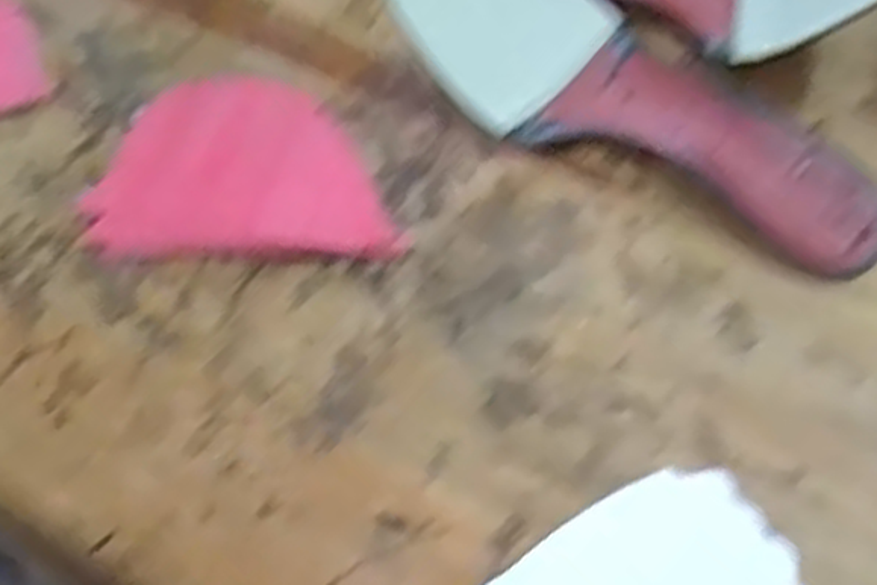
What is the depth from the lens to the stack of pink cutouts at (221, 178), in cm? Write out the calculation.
Opposite edges: (77, 205), (383, 205)
True size across the view ≈ 14.4 cm
Apparent size = 383 − 77 = 306 px
Focal length ≈ 1080 px
Distance from the camera = focal length × true size / apparent size = 1080 × 14.4 / 306 = 50.8 cm
